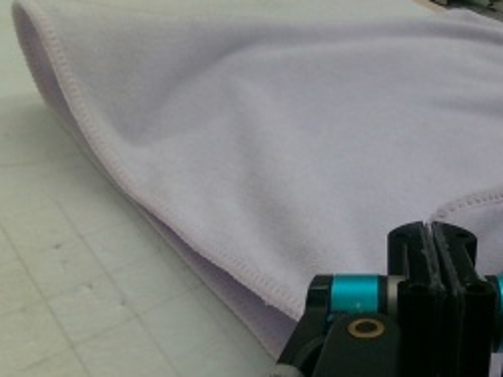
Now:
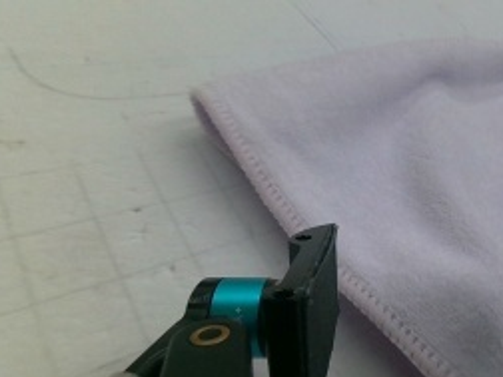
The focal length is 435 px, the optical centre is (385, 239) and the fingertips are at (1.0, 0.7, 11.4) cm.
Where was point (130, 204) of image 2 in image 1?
[50, 243]
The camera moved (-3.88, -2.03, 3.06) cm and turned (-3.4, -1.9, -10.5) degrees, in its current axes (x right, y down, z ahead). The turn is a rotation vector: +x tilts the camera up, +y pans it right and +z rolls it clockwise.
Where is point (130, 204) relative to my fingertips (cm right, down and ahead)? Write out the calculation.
Same point in image 1: (50, 243)
Lens distortion: small
With the camera's turn undone = (50, 243) rotated by (3.4, 1.9, 10.5) degrees = (78, 159)
Parallax in x = 78 - 130 = -52 px
Pixels from centre = 78 - 385 = -307 px
Depth = (focal length * move right - pixels from centre * move ahead) / parallax = (435 * (-3.88) - (-307) * 3.06) / (-52) = (-1687.8 - (-939.42)) / (-52) = -748.38 / (-52) = 14.4 cm
Right of the camera = (x - centre x) * depth / focal length = (130 - 385) * 14.4 / 435 = -8.4 cm
Down from the camera = (y - centre y) * depth / focal length = (204 - 239) * 14.4 / 435 = -1.2 cm
Offset = (right, down, depth) - fingertips = (-8.4, -1.2, 14.4) - (1.0, 0.7, 11.4) = (-9.4, -1.9, 3.0) cm
Is that point where the fingertips would close? no
